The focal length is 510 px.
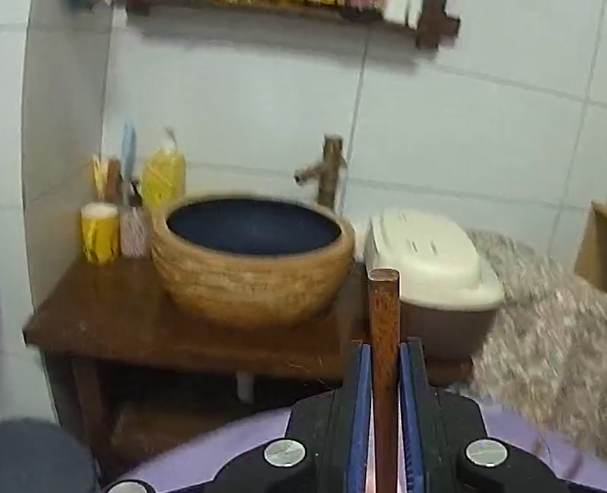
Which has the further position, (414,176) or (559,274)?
(414,176)

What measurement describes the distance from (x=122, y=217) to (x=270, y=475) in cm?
105.2

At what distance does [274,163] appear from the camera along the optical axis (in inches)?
46.35

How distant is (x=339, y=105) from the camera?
3.715 ft

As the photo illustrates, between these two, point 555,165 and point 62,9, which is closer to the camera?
point 62,9

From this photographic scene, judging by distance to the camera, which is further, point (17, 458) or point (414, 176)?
point (414, 176)

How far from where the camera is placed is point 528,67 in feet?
3.625

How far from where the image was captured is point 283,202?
1.106 metres

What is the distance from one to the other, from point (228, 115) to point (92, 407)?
0.684 meters

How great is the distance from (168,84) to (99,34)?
201 millimetres

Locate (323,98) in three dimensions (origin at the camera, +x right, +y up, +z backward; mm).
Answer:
(39, 332, -1126)

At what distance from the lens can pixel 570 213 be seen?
1253 mm

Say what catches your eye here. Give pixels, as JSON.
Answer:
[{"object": "brown wooden chopstick", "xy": [383, 466]}]

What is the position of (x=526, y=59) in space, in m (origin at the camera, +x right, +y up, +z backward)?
(0.530, 0.455, -1.097)

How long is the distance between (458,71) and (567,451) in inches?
34.12

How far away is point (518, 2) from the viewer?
41.10 inches

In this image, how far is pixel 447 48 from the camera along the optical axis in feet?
3.568

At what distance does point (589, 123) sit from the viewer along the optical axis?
1160 millimetres
